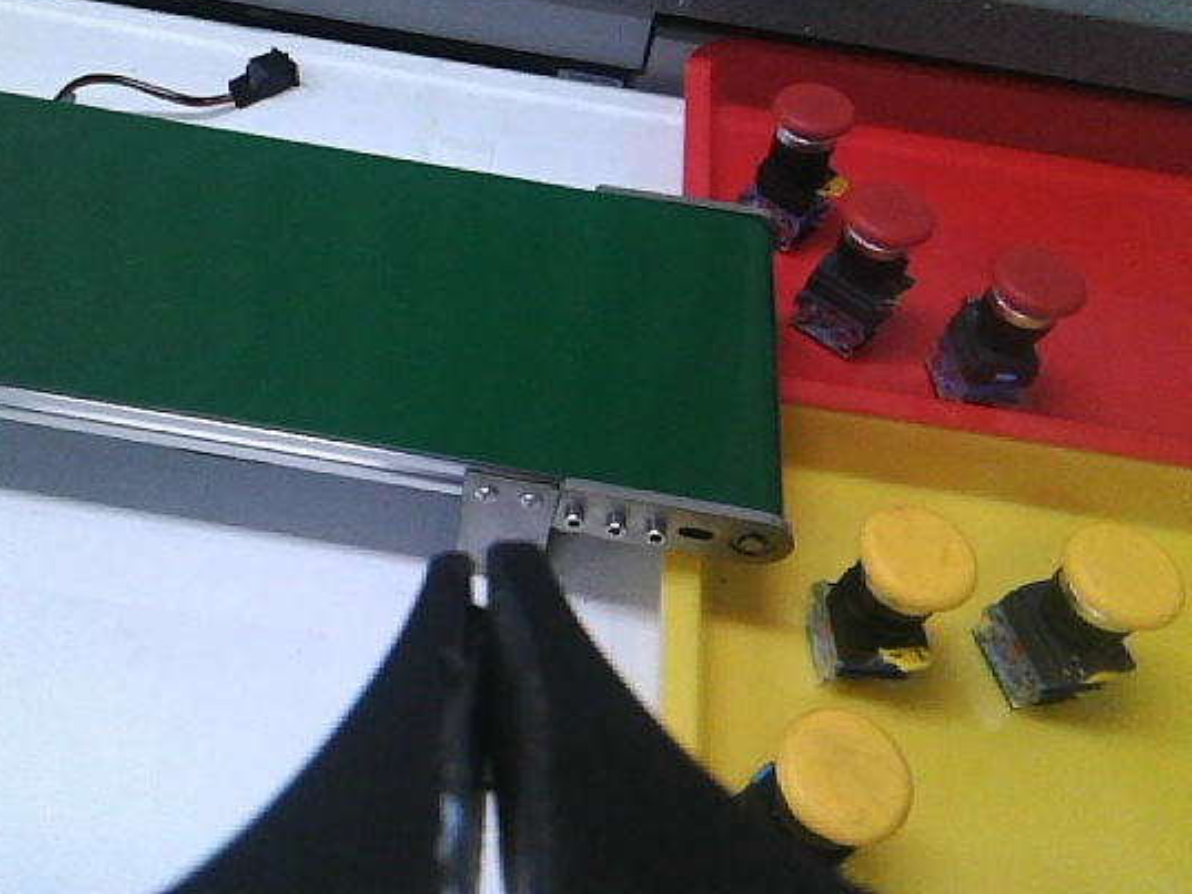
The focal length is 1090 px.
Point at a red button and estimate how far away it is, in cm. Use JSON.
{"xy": [815, 112], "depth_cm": 50.4}
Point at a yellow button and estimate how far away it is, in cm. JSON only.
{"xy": [844, 777], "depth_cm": 31.0}
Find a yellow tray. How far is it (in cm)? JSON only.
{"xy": [1066, 795], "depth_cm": 38.7}
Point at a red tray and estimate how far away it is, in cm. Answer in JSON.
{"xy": [1075, 171], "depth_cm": 61.2}
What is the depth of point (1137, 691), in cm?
41.4
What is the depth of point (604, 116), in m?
0.62
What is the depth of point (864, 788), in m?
0.31
